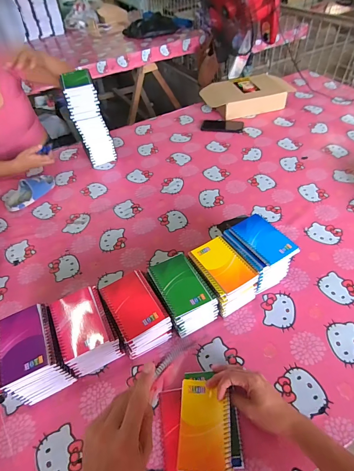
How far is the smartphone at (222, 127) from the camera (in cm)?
118.4
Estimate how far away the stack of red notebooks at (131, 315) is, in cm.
59.3
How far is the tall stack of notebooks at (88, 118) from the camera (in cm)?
97.3
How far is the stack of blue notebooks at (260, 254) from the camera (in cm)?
67.3
